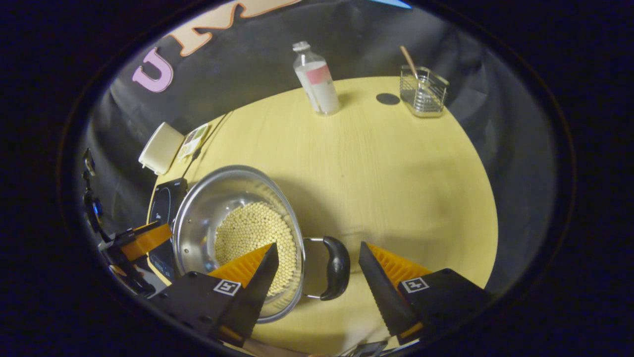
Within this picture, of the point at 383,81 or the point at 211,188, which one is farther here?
the point at 383,81

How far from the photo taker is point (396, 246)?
0.549ft

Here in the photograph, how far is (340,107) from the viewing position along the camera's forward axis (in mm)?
304

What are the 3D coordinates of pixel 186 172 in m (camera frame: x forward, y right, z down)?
(0.431, -0.466, -0.042)

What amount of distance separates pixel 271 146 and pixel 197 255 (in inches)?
11.93

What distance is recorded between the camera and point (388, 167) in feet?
0.716

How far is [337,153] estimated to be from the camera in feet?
0.843

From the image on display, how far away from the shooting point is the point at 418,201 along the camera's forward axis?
0.600ft

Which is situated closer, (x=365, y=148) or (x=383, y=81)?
(x=365, y=148)

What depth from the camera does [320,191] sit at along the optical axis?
0.236 metres

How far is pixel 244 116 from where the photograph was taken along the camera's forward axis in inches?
17.01

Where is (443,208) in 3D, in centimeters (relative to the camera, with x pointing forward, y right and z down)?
(16.5, 16.8, 4.0)

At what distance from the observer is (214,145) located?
0.420 metres

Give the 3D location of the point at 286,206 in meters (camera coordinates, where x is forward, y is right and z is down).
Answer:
(0.160, -0.032, 0.027)

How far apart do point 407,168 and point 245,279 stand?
23.9 centimetres

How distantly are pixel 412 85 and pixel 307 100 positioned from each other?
0.257 meters

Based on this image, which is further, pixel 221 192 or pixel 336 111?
pixel 336 111

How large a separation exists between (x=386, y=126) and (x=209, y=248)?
42.4 centimetres

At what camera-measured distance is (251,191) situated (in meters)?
0.241

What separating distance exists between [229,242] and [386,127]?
0.367m

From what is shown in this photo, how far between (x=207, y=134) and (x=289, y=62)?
41.7cm
